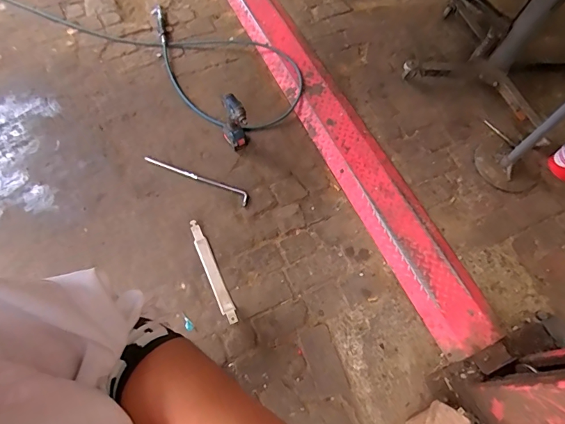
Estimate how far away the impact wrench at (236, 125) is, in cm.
171.2
